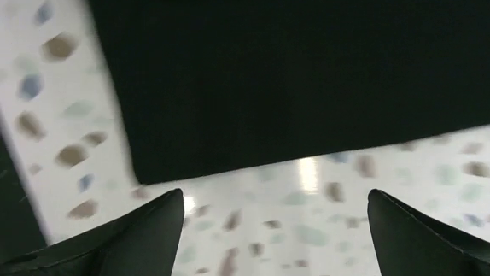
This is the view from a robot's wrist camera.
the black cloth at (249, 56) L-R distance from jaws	1.8 cm left
